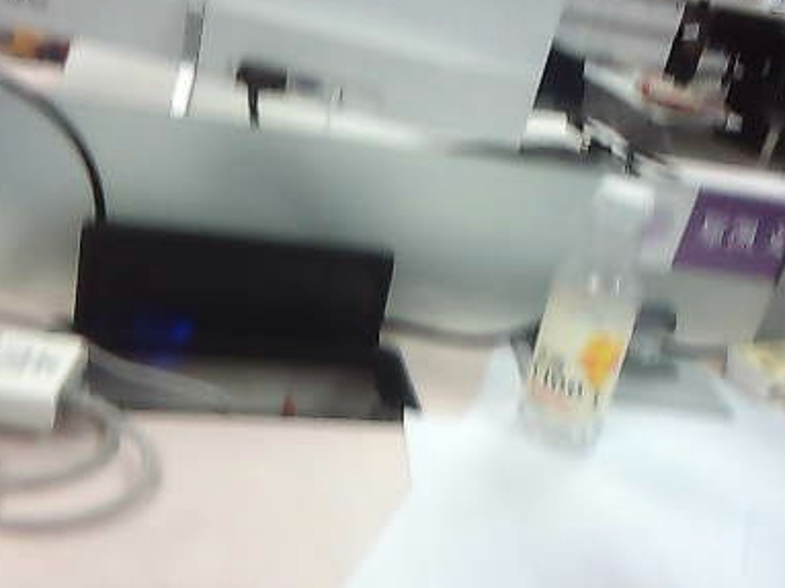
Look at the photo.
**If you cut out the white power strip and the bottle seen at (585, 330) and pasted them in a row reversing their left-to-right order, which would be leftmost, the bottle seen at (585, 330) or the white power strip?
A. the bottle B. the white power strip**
A. the bottle

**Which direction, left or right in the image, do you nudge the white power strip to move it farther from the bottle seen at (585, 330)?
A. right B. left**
B. left

